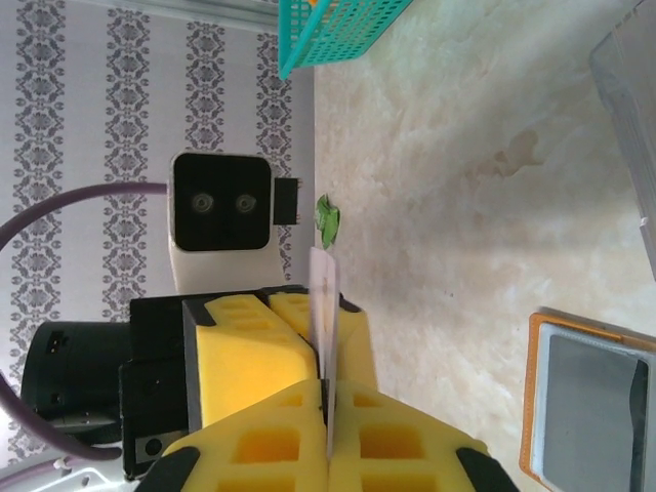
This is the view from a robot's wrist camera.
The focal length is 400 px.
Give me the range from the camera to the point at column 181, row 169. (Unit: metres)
0.163 m
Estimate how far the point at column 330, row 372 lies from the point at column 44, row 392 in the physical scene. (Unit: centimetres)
18.9 cm
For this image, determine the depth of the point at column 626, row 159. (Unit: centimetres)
18.7 cm
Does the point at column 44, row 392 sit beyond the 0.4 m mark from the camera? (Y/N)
N
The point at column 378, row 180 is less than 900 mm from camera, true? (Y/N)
Y
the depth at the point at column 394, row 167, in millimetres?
452 mm
